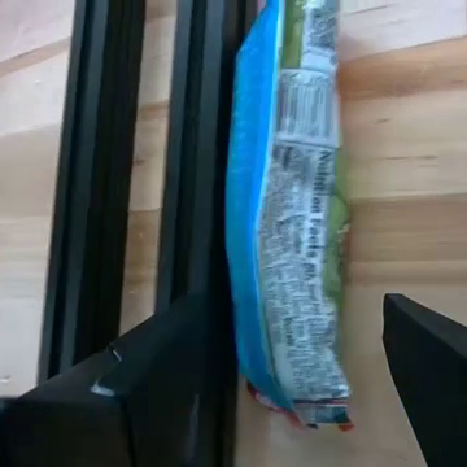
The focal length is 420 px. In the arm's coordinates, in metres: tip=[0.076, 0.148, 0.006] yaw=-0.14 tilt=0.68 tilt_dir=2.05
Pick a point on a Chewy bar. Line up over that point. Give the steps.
Chewy bar: at (287, 215)
Spot straight below the gripper: (294, 310)
Gap right in the image ≈ -0.001 m
Gap up in the image ≈ 0.025 m
Image right, in the arm's axes = (cos(yaw), sin(yaw)) = (cos(-0.14), sin(-0.14)) = (0.990, -0.140)
Image up, in the arm's axes = (-sin(yaw), cos(yaw)) = (0.140, 0.990)
Move = gap right × image right + gap up × image up = -0.001 × (0.990, -0.140) + 0.025 × (0.140, 0.990) = (0.003, 0.025) m
New position = tip + move = (0.076, 0.148) + (0.003, 0.025) = (0.079, 0.173) m
Length of the move = √(0.003² + 0.025²) = 0.025 m
Lined up to begin with (within 0.02 m)? 0.025 ≥ 0.02, so no
